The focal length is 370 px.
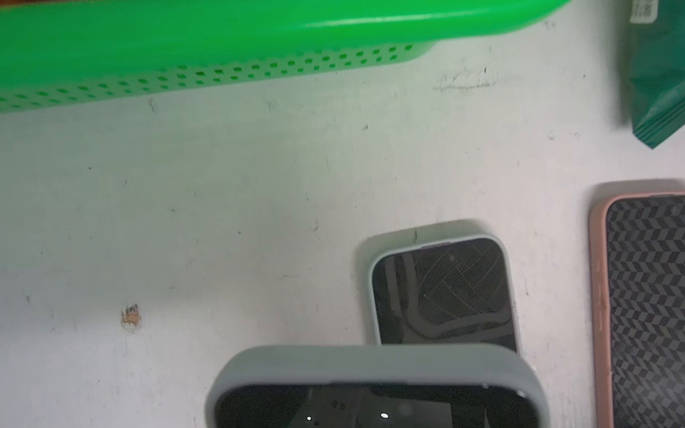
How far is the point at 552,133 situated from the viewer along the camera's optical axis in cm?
20.7

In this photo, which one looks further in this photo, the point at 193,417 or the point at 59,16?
the point at 193,417

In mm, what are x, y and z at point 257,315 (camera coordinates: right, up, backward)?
(-43, -49, -183)

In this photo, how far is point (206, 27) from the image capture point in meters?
0.098

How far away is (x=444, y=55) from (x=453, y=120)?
3.3 centimetres

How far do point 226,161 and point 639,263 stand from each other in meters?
0.230

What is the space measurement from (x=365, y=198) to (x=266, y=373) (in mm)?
130

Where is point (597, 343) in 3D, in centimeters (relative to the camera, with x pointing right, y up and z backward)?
(14.4, -6.9, -20.5)

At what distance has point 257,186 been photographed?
18.6 centimetres

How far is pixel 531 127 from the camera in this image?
20.5 cm

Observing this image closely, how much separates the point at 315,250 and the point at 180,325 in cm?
7.5

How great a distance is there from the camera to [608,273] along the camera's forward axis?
20.2 centimetres

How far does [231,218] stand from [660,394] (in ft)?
0.830

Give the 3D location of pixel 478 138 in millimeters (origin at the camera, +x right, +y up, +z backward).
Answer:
(74, 37, -201)

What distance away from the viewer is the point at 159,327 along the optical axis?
0.584 ft

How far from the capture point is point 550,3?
107 millimetres

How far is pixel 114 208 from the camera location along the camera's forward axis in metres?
0.178

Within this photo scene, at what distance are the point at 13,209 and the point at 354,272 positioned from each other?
16.4 centimetres

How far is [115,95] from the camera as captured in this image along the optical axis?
0.175 meters

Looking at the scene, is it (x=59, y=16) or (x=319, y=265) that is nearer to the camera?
(x=59, y=16)
